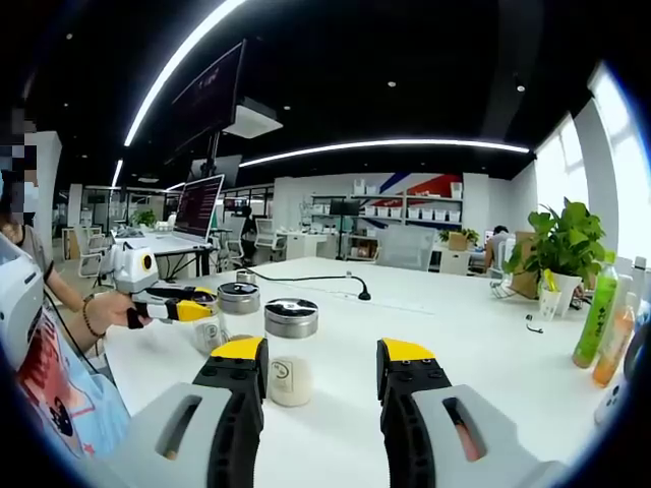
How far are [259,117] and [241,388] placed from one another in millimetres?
3421

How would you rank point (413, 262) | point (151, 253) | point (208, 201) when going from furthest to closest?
point (413, 262) → point (208, 201) → point (151, 253)

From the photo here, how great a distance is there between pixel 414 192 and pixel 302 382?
5.295 meters

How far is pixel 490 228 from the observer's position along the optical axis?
3.759m

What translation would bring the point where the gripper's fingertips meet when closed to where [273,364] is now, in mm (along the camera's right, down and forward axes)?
(-62, 67, 60)

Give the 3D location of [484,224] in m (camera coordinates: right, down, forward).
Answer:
(3.639, -0.440, 3.834)

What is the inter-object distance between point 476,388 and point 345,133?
419.0 cm

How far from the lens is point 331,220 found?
5283 mm

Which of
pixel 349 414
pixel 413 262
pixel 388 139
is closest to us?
pixel 349 414

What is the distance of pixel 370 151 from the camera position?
4.586 m

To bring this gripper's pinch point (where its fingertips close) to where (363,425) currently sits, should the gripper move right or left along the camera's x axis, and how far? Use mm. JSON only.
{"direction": "right", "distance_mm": 31}

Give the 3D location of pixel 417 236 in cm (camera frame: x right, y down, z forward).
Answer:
(69.4, -5.4, 147.7)

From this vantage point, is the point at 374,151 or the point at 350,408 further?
the point at 374,151

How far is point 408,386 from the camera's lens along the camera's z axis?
0.209ft

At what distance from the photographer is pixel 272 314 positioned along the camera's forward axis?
184 millimetres

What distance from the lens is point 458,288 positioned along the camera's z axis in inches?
28.31

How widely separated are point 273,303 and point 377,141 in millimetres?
3826

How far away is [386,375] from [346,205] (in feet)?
13.576

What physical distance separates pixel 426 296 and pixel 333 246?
395.3cm

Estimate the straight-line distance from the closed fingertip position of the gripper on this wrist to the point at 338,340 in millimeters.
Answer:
260

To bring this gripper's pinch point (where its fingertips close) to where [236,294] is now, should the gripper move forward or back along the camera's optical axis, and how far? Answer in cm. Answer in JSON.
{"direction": "forward", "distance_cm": 9.9}

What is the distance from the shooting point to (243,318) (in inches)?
8.97

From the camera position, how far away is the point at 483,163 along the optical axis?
3.774 m

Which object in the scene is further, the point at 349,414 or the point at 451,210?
the point at 451,210

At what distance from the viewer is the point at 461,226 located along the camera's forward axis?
4.125 m

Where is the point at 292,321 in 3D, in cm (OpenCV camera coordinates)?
(-2.8, 6.9, 18.0)

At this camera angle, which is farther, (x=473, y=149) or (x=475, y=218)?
(x=475, y=218)
